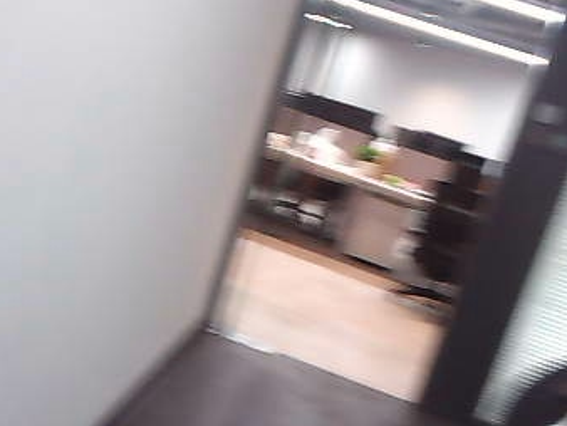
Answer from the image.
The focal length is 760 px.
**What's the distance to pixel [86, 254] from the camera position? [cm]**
approximately 158.2cm

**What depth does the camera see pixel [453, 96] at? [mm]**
approximately 4218mm

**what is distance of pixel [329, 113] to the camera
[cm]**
approximately 444.2cm

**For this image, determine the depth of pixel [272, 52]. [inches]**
approximately 103.6in

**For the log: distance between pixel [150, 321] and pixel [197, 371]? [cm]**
approximately 68.8cm

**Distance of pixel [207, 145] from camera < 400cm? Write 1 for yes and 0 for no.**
1

